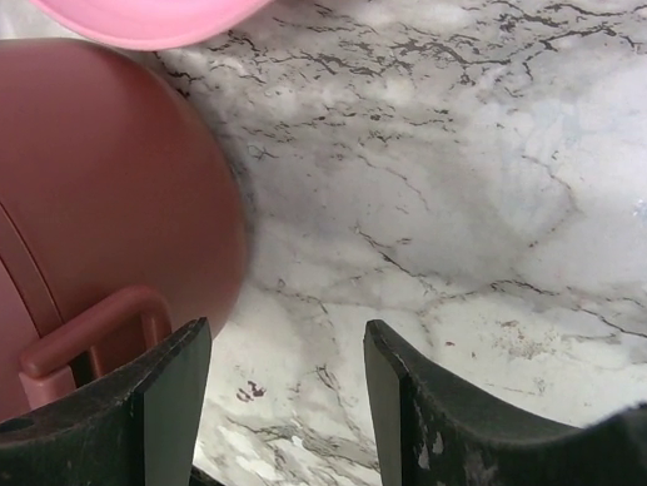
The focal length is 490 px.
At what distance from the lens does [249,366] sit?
23.8cm

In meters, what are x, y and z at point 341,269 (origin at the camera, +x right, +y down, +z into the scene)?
(0.007, 0.011, 0.190)

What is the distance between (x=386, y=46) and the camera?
15.1cm

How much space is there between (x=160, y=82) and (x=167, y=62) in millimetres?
13

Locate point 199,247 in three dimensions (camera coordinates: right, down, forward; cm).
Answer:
(-4.3, 0.2, 16.7)

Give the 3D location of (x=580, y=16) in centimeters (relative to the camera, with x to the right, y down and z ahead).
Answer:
(6.4, -5.6, 12.6)

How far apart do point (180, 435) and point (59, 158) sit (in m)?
0.08

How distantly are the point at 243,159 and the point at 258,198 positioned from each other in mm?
16

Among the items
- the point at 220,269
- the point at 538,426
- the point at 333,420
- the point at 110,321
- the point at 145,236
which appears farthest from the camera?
the point at 333,420

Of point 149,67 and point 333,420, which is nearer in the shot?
point 149,67

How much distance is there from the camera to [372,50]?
0.502ft

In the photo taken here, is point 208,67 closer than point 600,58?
No

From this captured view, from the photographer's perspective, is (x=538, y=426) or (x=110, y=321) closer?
(x=538, y=426)

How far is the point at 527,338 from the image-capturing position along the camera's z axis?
16.5 cm

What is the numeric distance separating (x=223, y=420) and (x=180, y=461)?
163mm

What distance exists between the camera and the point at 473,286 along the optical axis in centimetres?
16.7

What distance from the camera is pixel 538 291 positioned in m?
0.16

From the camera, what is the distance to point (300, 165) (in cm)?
18.1

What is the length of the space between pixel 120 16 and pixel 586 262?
171 mm

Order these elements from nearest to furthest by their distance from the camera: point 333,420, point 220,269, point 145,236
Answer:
point 145,236
point 220,269
point 333,420

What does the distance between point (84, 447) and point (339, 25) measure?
137 mm

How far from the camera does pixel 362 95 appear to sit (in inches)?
6.30

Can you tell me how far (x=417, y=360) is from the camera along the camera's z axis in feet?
0.35
